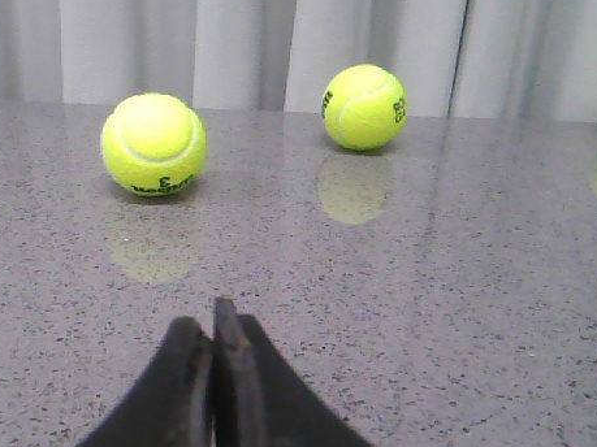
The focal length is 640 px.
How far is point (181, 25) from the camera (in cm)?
60.5
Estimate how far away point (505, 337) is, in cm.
27.1
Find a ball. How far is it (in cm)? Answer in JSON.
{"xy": [152, 140], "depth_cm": 37.0}
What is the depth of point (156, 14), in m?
0.608
